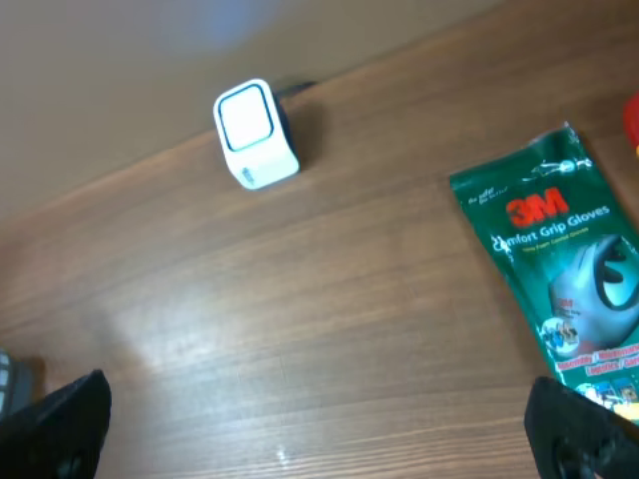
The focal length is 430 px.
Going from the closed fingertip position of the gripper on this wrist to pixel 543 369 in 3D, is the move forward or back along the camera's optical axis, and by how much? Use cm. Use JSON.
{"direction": "forward", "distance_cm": 30.7}

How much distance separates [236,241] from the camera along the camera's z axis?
60.7 cm

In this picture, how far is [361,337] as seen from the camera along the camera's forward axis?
1.581 feet

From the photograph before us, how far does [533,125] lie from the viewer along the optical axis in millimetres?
506

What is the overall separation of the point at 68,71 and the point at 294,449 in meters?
0.577

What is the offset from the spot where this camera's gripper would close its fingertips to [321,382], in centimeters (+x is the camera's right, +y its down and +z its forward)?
(0.3, 12.4, 38.4)

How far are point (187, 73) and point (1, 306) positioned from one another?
1.745 ft

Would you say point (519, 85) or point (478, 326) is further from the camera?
point (519, 85)

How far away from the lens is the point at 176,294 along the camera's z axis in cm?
61.1

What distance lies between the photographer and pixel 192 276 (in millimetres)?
614

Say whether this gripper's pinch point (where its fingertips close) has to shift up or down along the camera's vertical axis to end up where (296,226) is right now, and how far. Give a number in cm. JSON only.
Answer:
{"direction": "up", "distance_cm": 5.1}

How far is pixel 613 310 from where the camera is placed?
0.386m

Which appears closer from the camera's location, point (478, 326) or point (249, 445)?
point (478, 326)

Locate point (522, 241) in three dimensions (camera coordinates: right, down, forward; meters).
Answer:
(0.207, 0.002, 0.440)

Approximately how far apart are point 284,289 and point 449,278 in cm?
20.1

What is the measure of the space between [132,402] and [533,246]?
523 millimetres

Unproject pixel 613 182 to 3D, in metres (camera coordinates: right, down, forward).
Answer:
(0.305, -0.059, 0.446)

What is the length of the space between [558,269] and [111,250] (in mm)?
640

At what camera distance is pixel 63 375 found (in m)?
0.631

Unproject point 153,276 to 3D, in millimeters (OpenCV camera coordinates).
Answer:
(-247, 55, 643)

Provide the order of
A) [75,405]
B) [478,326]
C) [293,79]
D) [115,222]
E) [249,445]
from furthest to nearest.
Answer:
[115,222] → [293,79] → [249,445] → [478,326] → [75,405]

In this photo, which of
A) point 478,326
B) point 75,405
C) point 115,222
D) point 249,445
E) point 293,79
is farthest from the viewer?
point 115,222

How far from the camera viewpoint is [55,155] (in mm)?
728

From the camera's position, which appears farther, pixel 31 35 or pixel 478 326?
pixel 31 35

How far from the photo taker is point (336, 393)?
46.8 centimetres

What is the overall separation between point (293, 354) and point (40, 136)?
0.548 metres

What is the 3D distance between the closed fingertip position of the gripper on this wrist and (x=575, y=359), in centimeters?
37.0
